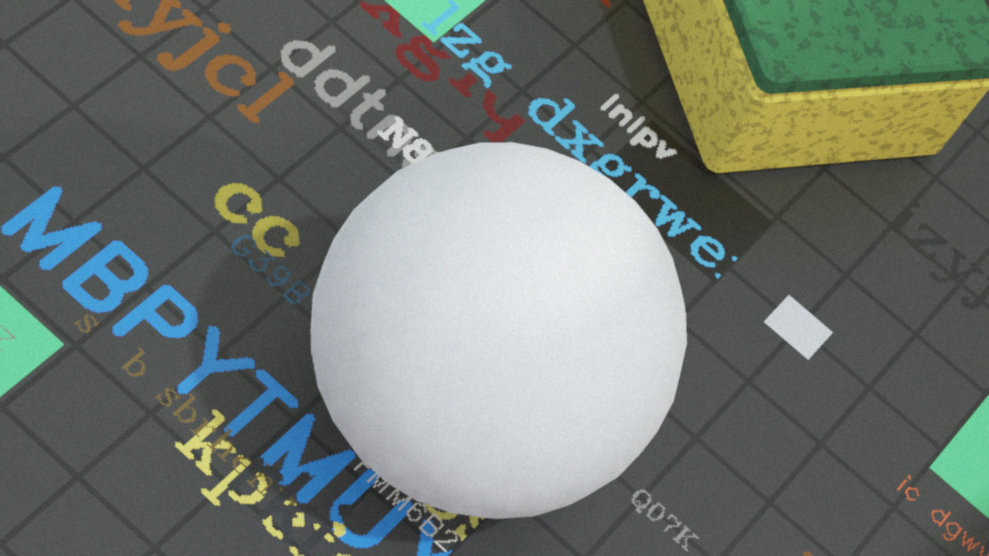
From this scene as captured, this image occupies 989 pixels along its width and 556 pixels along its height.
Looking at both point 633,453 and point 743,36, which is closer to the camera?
point 633,453

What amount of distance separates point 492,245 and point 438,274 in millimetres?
10

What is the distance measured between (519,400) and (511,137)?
10.9 cm

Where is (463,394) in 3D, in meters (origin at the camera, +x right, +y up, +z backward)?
(-0.005, -0.019, -0.382)

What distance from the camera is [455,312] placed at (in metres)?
0.381

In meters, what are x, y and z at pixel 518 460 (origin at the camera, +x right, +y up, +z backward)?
(0.004, -0.031, -0.388)

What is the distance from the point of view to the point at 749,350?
0.470 metres

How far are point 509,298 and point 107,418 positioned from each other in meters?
0.085

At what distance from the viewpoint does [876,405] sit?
47.2 cm

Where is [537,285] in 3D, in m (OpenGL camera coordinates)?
(0.007, -0.001, -0.382)

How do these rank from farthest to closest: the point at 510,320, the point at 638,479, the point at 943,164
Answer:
the point at 943,164, the point at 638,479, the point at 510,320

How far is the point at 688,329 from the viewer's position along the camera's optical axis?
46.8 cm

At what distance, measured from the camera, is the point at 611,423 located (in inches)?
15.39

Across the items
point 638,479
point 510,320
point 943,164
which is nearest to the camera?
point 510,320

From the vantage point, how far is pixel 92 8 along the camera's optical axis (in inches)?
18.35

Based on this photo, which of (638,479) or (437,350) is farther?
(638,479)

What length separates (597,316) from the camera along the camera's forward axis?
385mm

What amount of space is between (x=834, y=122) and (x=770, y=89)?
0.083 feet

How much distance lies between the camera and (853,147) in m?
0.495

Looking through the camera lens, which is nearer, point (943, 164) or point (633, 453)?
point (633, 453)

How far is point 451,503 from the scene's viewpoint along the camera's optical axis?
0.401m

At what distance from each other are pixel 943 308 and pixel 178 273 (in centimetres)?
16.2
